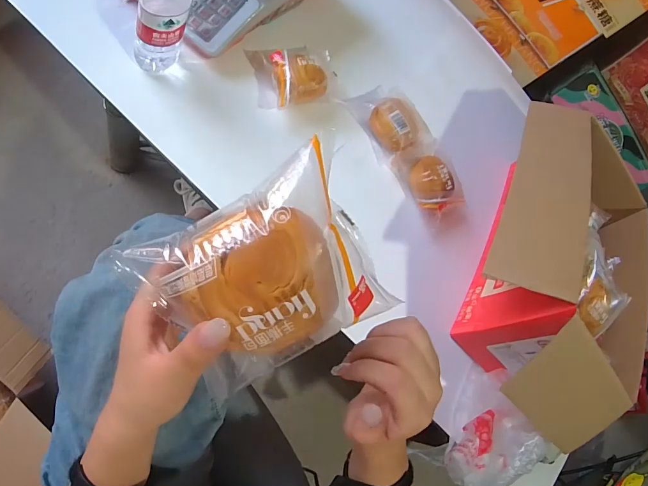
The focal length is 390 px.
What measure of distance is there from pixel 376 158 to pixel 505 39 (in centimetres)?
90.0

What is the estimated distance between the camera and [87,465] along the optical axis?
0.707 feet

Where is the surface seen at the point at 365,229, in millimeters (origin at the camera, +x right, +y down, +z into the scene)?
(57, -18, 542)

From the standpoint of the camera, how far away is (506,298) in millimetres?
518

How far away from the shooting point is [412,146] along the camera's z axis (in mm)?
574

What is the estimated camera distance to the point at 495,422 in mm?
468

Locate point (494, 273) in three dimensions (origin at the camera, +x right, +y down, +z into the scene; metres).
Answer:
(0.204, 0.037, 0.435)

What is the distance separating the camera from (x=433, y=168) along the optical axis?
559 millimetres

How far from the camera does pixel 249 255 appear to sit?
175mm

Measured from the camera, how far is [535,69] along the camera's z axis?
1.090 m

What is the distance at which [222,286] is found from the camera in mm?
175

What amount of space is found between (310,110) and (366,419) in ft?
1.469

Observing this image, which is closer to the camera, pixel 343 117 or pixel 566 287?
pixel 566 287

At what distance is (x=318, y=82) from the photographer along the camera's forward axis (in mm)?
512

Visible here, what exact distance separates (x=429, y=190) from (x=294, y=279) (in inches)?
17.38

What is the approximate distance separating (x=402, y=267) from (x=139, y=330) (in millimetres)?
424

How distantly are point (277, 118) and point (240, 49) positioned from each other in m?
0.128

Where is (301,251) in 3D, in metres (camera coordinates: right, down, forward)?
(-0.010, 0.004, 0.179)

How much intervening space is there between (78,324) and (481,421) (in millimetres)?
496
